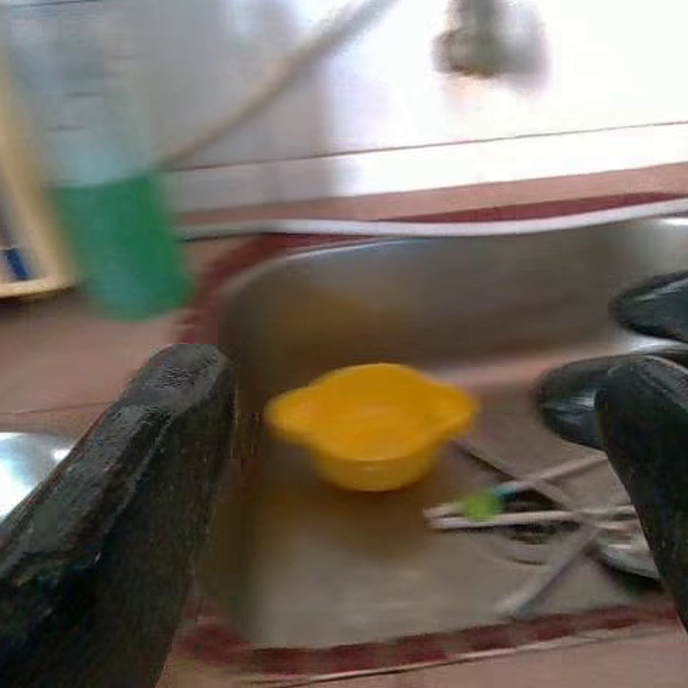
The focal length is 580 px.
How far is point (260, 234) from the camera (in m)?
0.44
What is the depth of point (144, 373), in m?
0.09
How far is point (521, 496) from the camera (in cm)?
40.3
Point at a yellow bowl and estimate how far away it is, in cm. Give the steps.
Pixel: (371, 422)
Edge pixels: (315, 472), (415, 369)
Span in pixels = sqrt((415 - 315)^2 + (472 - 369)^2) = 144 px
Real span ≈ 10.8 cm
Depth = focal length * real span / span in pixels = 580 * 10.8 / 144 = 43.5 cm
